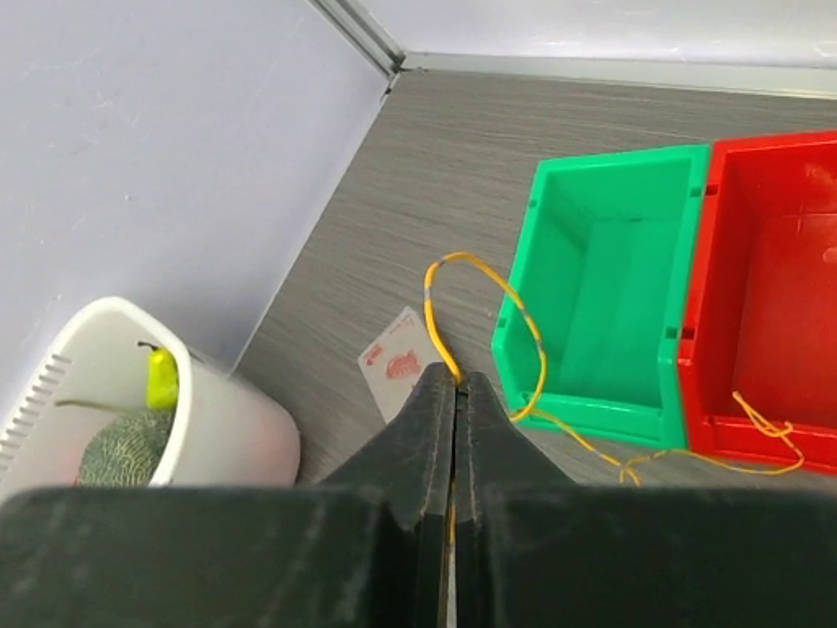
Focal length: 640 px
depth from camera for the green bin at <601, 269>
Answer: 18.9 inches.
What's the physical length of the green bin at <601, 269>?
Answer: 7.1 inches.
